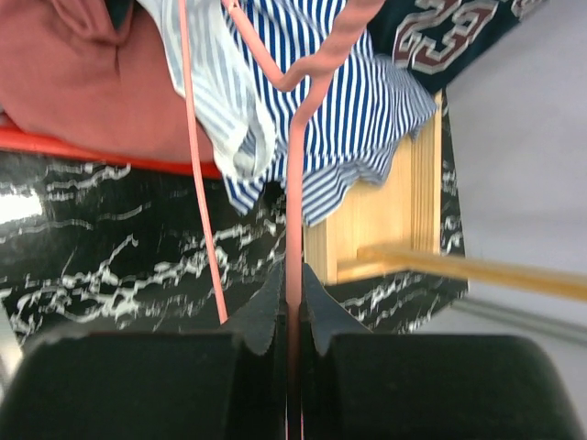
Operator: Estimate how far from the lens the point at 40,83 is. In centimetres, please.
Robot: 25.8 centimetres
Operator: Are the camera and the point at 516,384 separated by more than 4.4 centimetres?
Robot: no
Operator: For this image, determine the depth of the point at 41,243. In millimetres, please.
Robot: 335 millimetres
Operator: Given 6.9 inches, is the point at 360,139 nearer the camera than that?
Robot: no
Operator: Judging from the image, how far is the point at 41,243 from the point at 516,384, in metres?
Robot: 0.400 metres
